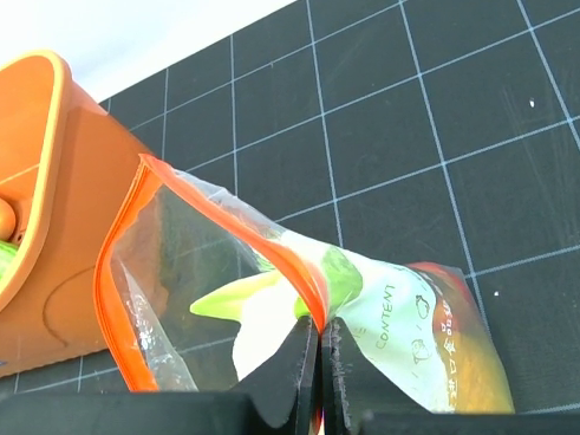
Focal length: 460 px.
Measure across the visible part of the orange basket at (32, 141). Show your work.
Actual size ≈ 29.6 cm
Edge pixels: (48, 52), (48, 363)
Size in the image = 363 − 52 = 311 px
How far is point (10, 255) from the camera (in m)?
0.517
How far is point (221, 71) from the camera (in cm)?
57.5
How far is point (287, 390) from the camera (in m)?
0.083
